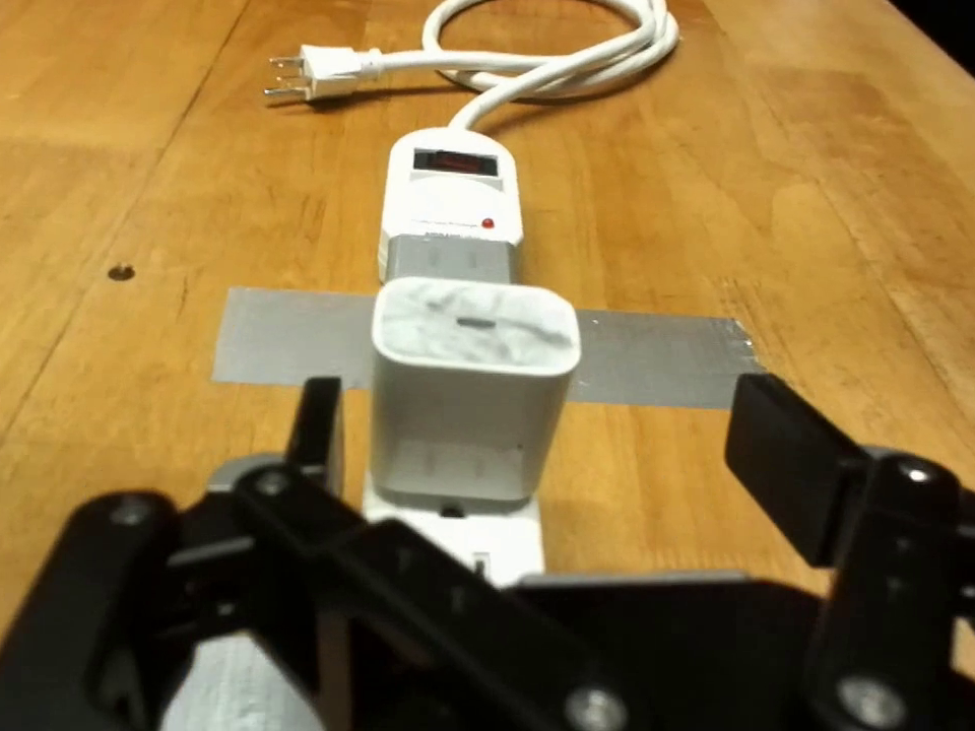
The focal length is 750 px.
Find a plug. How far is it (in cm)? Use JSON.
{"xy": [321, 74], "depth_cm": 36.9}
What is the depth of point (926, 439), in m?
0.251
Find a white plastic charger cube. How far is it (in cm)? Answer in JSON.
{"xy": [506, 343], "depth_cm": 16.7}
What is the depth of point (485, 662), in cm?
7.5
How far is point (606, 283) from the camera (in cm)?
30.0
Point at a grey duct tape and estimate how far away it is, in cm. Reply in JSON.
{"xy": [659, 358], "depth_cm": 27.0}
